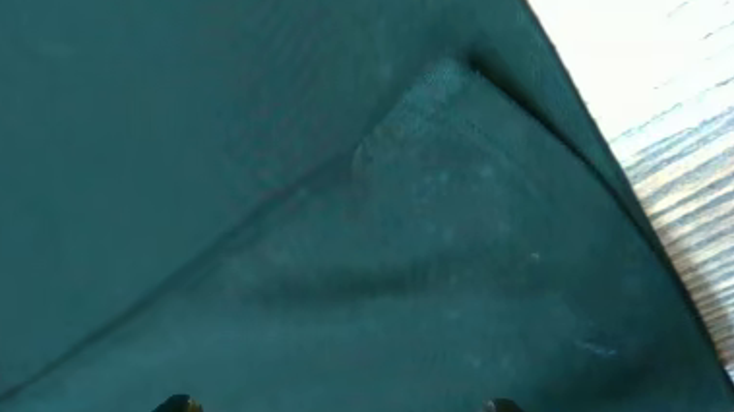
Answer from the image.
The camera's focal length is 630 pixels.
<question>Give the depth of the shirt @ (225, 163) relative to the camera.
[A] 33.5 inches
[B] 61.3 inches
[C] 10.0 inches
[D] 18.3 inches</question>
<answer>[C] 10.0 inches</answer>
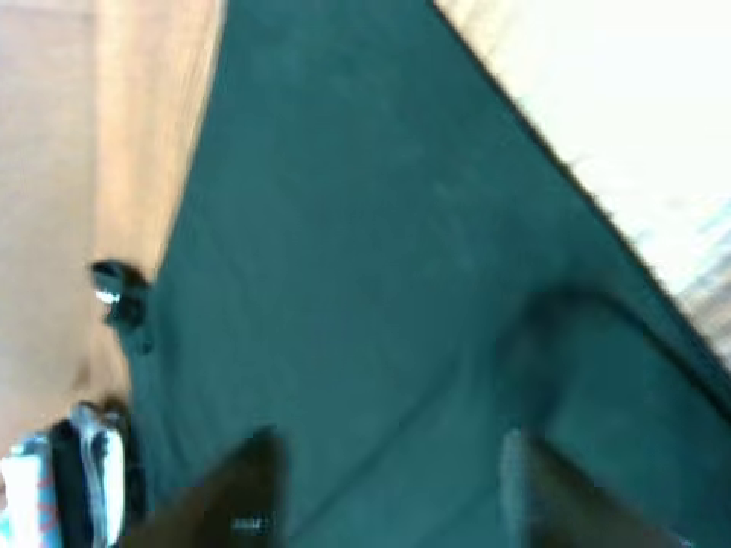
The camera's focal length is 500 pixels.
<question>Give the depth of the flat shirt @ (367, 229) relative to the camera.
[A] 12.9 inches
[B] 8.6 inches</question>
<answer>[B] 8.6 inches</answer>
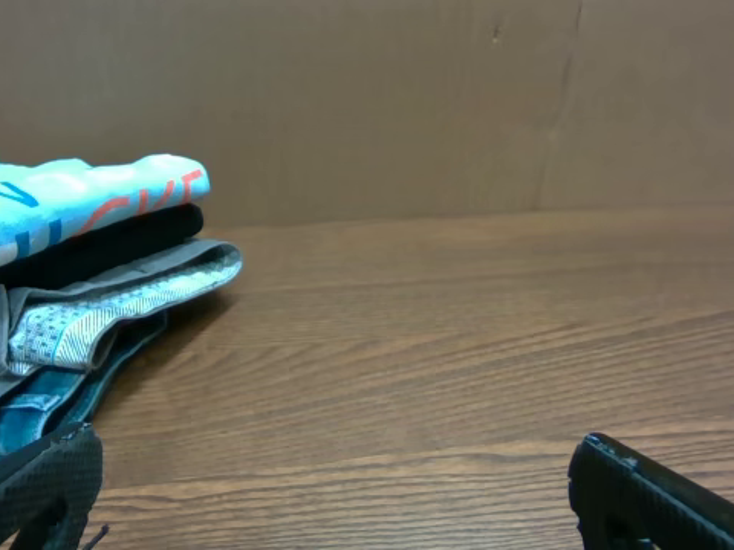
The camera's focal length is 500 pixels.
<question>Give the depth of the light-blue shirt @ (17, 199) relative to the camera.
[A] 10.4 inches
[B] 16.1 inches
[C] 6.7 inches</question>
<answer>[A] 10.4 inches</answer>
